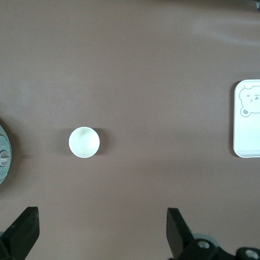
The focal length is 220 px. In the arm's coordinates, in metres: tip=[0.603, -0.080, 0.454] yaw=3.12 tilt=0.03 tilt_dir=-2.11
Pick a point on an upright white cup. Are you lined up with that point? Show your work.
Upright white cup: at (83, 143)
Spot straight below the gripper: (110, 148)
Gap right in the image ~ -0.066 m
Gap up in the image ~ 0.025 m
Image right, in the arm's axes = (cos(yaw), sin(yaw)) = (cos(3.12), sin(3.12)) = (-1.000, 0.022)
Image up, in the arm's axes = (-sin(yaw), cos(yaw)) = (-0.022, -1.000)
Move = gap right * image right + gap up * image up = -0.066 * (-1.000, 0.022) + 0.025 * (-0.022, -1.000) = (0.065, -0.026) m
New position = tip + move = (0.603, -0.080) + (0.065, -0.026) = (0.668, -0.106) m
Distance to move = sqrt(0.065**2 + (-0.026)**2) = 0.070 m
Lined up (within 0.02 m)? 0.070 >= 0.02, so no
